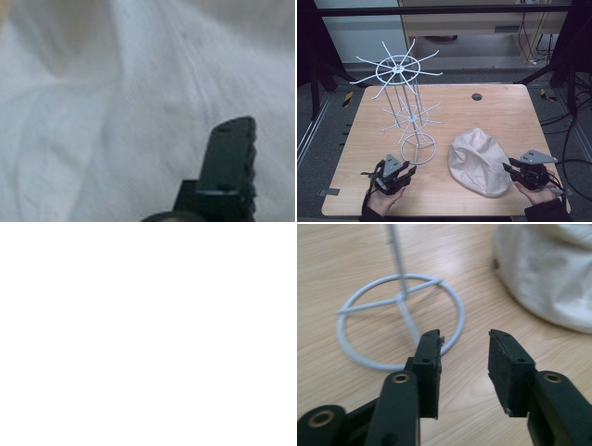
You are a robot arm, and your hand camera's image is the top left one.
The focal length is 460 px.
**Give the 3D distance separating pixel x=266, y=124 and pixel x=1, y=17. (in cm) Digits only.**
17.4

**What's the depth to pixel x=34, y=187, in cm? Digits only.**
21.1

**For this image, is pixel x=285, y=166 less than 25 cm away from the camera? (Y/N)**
Y

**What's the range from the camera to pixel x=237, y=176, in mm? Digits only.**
79

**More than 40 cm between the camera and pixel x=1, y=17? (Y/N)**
N

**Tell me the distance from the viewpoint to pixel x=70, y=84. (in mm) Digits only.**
229

